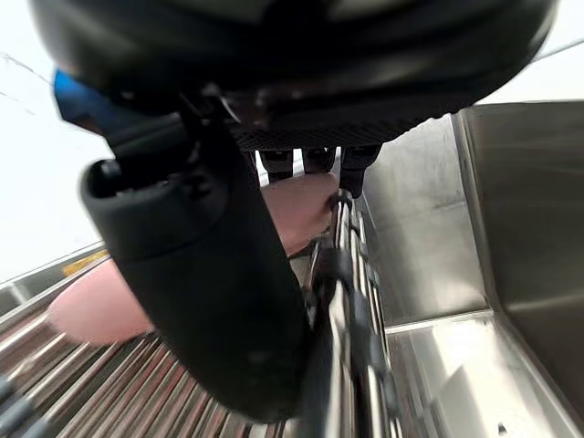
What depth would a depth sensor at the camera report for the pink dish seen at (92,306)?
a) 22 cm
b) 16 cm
b
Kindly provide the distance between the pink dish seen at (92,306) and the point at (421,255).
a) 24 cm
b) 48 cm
a
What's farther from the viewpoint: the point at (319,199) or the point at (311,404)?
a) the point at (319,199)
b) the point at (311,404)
a
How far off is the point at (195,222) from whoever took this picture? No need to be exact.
5 cm
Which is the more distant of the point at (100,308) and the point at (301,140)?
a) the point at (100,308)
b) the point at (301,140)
a
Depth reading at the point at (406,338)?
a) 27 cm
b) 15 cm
a
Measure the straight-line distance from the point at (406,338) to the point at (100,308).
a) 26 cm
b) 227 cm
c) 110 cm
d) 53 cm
a
